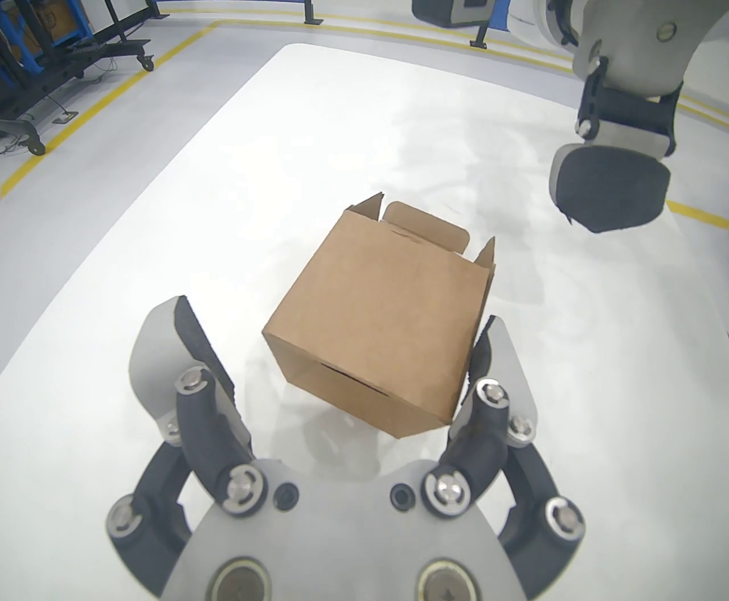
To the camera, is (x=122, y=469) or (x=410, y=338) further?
(x=122, y=469)

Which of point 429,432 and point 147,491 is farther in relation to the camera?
point 429,432

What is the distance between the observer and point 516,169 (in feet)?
1.036

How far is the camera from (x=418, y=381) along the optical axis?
101mm

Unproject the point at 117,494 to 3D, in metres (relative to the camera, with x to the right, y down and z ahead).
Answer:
(-0.125, 0.103, 0.136)

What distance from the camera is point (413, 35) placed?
2106 mm

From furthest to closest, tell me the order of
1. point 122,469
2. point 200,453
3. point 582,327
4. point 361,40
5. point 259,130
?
1. point 361,40
2. point 259,130
3. point 582,327
4. point 122,469
5. point 200,453

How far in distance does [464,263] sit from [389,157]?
226 mm

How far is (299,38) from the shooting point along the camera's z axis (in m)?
2.025

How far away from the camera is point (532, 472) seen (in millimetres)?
71

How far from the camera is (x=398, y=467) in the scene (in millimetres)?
156

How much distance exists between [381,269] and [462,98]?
0.430 meters

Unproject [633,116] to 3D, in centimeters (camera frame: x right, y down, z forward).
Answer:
(14.1, -9.3, 11.9)

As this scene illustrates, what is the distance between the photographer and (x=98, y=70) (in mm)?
1707

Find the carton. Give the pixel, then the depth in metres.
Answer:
(383, 319), 0.110 metres

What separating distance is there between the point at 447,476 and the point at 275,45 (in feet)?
9.139

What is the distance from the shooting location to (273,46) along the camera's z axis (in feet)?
6.329

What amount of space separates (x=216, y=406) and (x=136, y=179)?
1.517 metres
